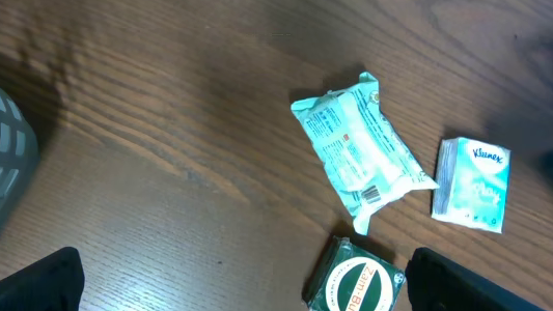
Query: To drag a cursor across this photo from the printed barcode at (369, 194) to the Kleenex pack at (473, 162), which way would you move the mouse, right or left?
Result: right
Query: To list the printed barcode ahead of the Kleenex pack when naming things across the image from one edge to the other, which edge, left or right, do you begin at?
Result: left
